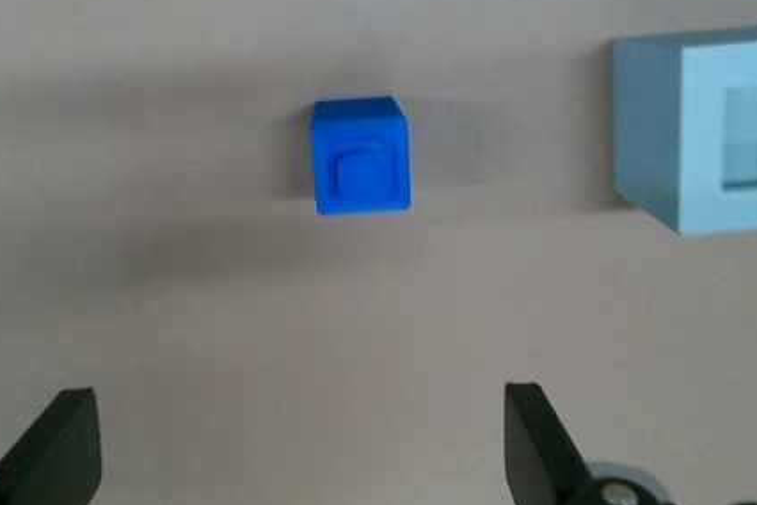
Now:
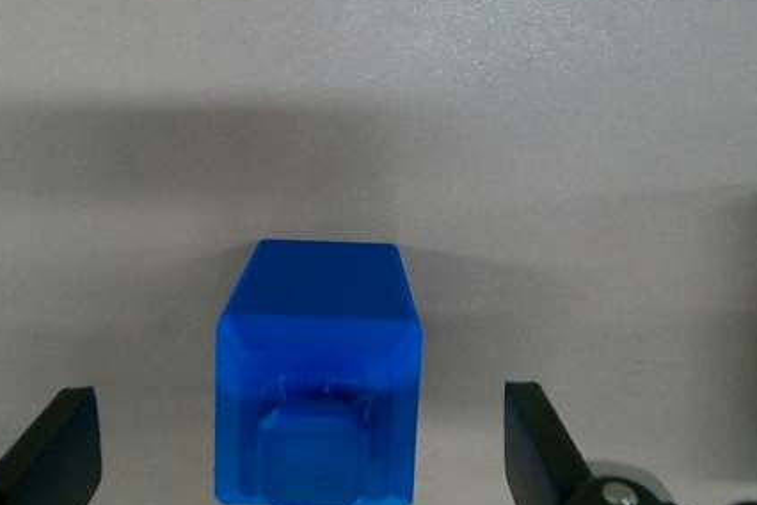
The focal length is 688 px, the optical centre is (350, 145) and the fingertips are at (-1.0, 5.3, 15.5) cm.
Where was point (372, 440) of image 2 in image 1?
[388, 174]
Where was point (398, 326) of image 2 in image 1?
[397, 118]
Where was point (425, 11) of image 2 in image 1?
out of view
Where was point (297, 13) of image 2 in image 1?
out of view
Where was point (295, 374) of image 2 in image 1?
[351, 145]
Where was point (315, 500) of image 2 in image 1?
[364, 204]
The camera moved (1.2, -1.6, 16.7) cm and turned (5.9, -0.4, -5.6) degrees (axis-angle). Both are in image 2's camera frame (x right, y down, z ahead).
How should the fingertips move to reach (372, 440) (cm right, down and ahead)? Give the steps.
In image 1: (388, 174)
Lens distortion: small
With the camera's turn undone = (388, 174) rotated by (-5.9, 0.4, 5.6) degrees = (387, 249)
Disparity in y = 249 - 440 = -191 px
Pixels from centre = 249 - 145 = 104 px
Depth = (focal length * move down - pixels from centre * move ahead) / disparity = (688 * (-1.6) - 104 * 16.7) / (-191) = (-1100.8 - 1736.8) / (-191) = -2837.6 / (-191) = 14.9 cm
Right of the camera = (x - centre x) * depth / focal length = (372 - 350) * 14.9 / 688 = 0.5 cm
Down from the camera = (y - centre y) * depth / focal length = (440 - 145) * 14.9 / 688 = 6.4 cm
From the fingertips = (right, down, depth) - fingertips = (0.5, 6.4, 14.9) - (-1.0, 5.3, 15.5) = (1.5, 1.1, -0.6) cm
If I closed now, would that point be between the fingertips? maybe
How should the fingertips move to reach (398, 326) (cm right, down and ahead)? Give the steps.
In image 1: (397, 118)
Lens distortion: small
With the camera's turn undone = (397, 118) rotated by (-5.9, 0.4, 5.6) degrees = (401, 194)
Disparity in y = 194 - 326 = -132 px
Pixels from centre = 194 - 145 = 49 px
Depth = (focal length * move down - pixels from centre * move ahead) / disparity = (688 * (-1.6) - 49 * 16.7) / (-132) = (-1100.8 - 818.3) / (-132) = -1919.1 / (-132) = 14.5 cm
Right of the camera = (x - centre x) * depth / focal length = (398 - 350) * 14.5 / 688 = 1.0 cm
Down from the camera = (y - centre y) * depth / focal length = (326 - 145) * 14.5 / 688 = 3.8 cm
From the fingertips = (right, down, depth) - fingertips = (1.0, 3.8, 14.5) - (-1.0, 5.3, 15.5) = (2.0, -1.5, -1.0) cm
If I closed now, would that point be between the fingertips? maybe
